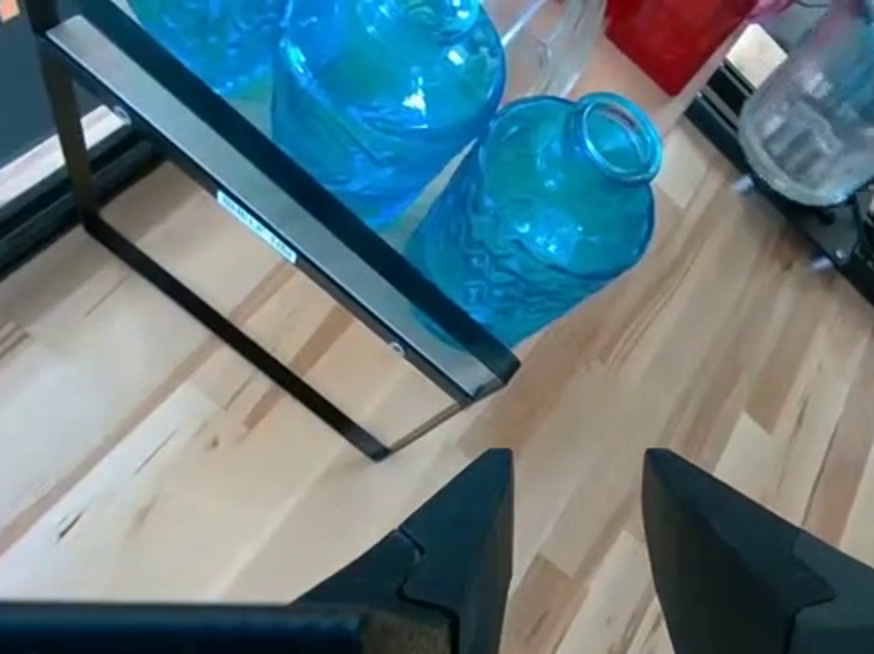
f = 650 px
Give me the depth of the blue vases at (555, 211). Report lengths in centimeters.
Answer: 18.5 cm
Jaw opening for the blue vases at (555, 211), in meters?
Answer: 0.056 m
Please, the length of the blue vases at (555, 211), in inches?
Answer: 3.3 in
